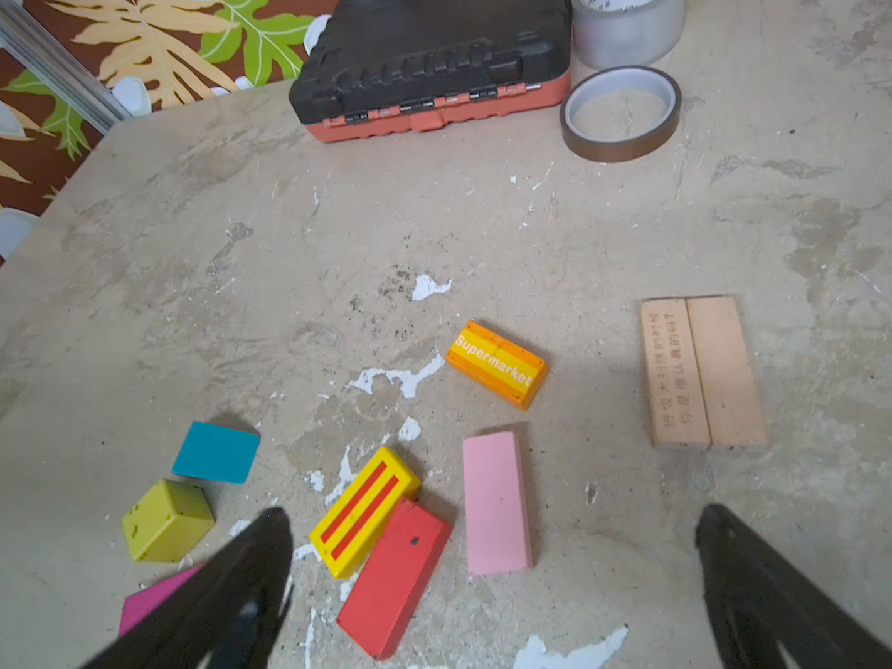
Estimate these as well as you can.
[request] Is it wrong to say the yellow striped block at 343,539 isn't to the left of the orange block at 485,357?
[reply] yes
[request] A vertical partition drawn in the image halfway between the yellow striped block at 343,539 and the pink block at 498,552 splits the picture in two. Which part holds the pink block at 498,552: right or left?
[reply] right
